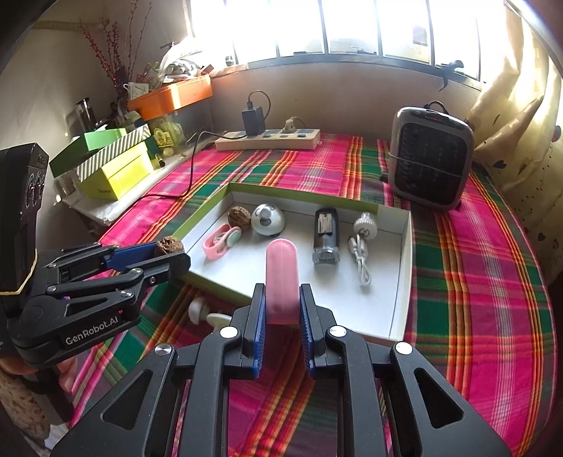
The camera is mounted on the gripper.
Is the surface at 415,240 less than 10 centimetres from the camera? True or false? False
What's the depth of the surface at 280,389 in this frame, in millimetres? 136 millimetres
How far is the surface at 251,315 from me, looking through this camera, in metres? 0.090 metres
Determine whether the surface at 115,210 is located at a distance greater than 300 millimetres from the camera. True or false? True
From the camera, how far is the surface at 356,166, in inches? 14.1 inches
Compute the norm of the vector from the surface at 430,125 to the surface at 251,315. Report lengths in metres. 0.274 metres
